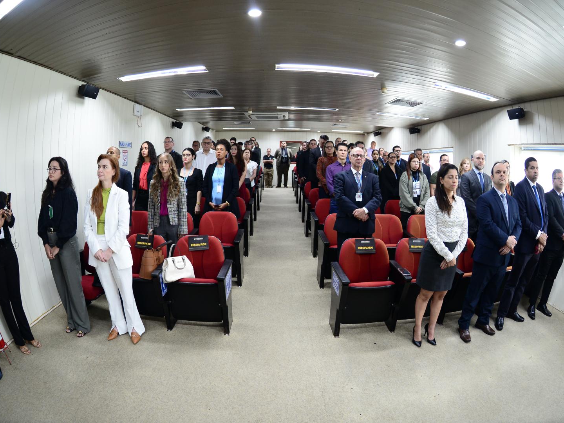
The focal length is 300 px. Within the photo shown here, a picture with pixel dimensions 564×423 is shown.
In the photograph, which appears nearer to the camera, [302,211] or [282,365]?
[282,365]

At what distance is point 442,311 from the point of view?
316 cm

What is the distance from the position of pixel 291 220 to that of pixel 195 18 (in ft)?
17.1

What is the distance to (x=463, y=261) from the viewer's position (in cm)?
332

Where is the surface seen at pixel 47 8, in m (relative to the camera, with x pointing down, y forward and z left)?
(-1.53, 2.27, 1.76)

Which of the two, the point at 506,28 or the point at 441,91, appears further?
the point at 441,91

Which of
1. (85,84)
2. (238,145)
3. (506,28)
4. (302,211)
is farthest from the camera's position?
(302,211)

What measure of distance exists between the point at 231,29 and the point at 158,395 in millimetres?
3134

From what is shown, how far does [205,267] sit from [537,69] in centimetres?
438

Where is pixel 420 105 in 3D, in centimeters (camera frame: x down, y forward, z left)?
(-227, 632, -295)

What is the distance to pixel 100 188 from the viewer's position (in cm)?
276

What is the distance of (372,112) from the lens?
7.65 m

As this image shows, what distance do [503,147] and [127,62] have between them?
6.57 m

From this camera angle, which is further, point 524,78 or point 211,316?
point 524,78

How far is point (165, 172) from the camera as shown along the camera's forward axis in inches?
133

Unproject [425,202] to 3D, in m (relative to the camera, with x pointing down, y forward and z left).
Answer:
(-0.14, 4.83, -2.34)

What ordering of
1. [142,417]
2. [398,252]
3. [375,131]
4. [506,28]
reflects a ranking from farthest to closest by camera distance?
1. [375,131]
2. [398,252]
3. [506,28]
4. [142,417]

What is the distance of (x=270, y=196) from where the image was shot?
35.9 ft

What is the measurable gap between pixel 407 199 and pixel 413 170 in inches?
19.8

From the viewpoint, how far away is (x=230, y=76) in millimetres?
4397

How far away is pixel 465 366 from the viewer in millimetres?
2563

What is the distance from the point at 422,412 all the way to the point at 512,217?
204 centimetres

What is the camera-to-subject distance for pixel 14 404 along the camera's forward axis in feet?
7.11
